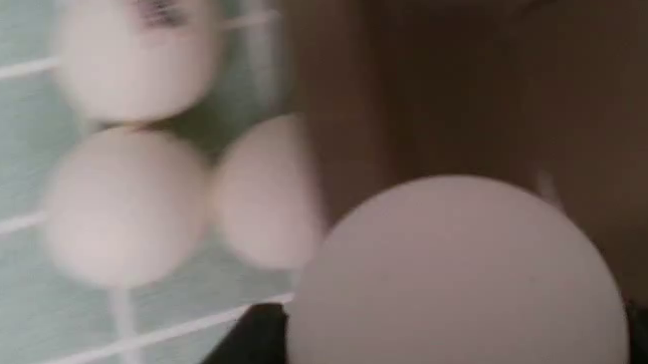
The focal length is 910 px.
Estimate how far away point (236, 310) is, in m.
0.25
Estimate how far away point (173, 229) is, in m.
0.23
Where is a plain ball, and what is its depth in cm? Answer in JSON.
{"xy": [128, 185], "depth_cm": 22.3}
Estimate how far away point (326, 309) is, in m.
0.10
